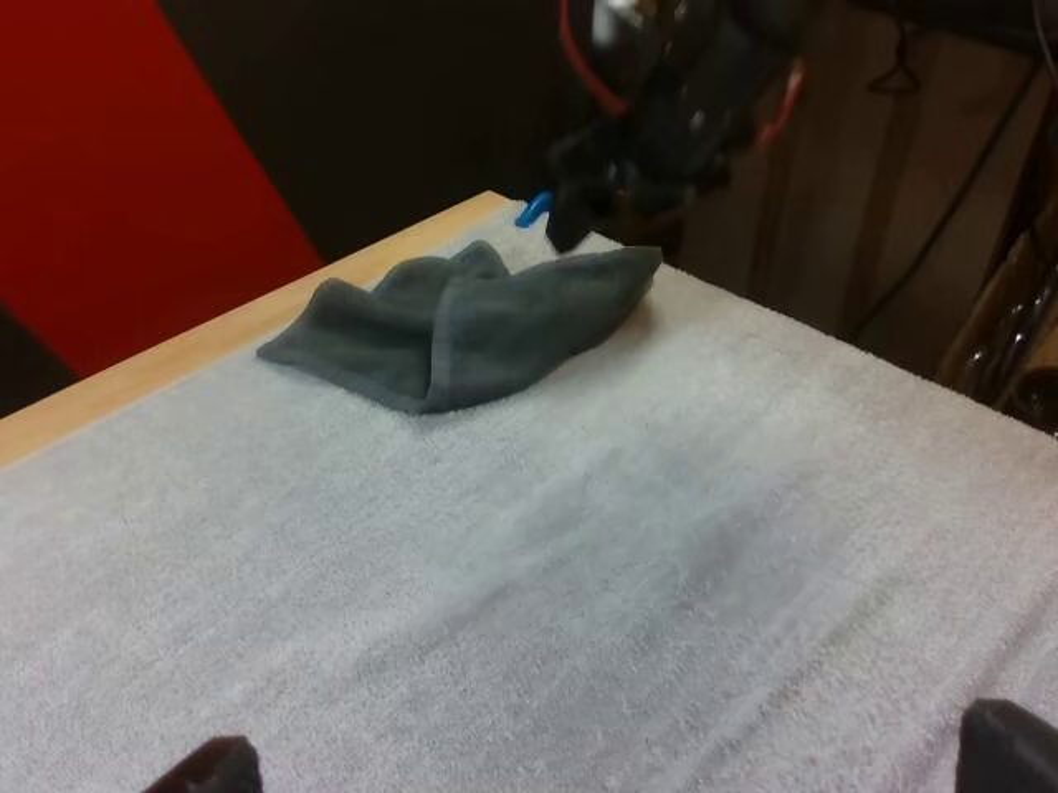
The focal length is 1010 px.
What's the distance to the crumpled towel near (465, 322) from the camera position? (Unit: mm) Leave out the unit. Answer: 575
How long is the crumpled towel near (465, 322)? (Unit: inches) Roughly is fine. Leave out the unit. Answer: 9
